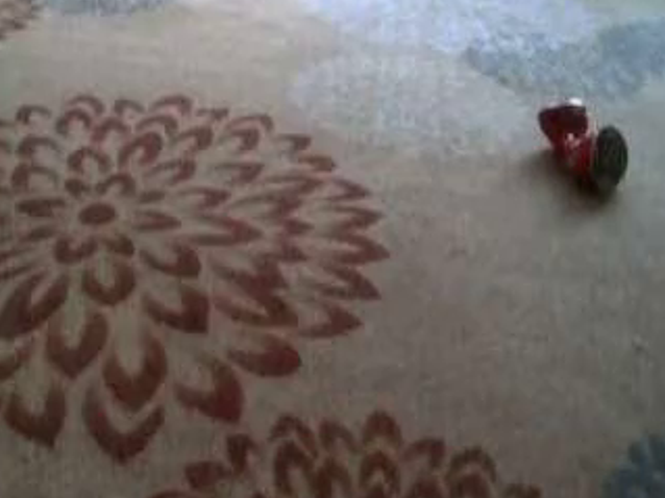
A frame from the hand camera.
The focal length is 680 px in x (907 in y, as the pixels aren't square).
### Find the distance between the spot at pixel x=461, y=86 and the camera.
Looks like 1012 millimetres.

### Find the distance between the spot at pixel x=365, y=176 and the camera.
Looks like 766 millimetres.

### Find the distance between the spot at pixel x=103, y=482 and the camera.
Looks like 403 millimetres.

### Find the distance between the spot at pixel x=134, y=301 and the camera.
Looks like 554 millimetres.

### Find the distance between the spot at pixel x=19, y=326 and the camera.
Looks like 516 millimetres.

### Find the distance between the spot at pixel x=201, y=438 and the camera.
Looks like 440 millimetres.

